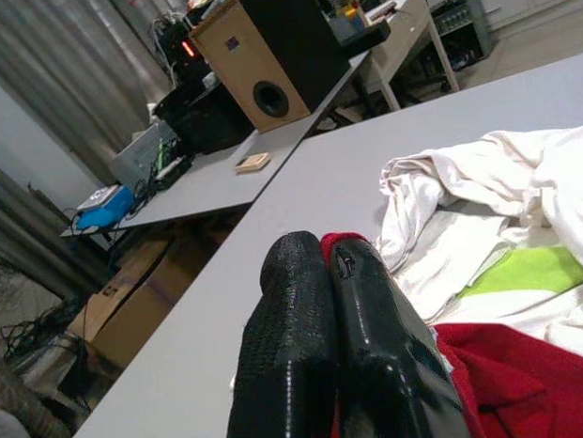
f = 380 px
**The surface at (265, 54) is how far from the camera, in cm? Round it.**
The surface at (265, 54) is at a depth of 88 cm.

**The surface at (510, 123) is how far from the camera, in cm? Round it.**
The surface at (510, 123) is at a depth of 47 cm.

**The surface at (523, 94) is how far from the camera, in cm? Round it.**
The surface at (523, 94) is at a depth of 51 cm.

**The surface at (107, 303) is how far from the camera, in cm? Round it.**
The surface at (107, 303) is at a depth of 119 cm.

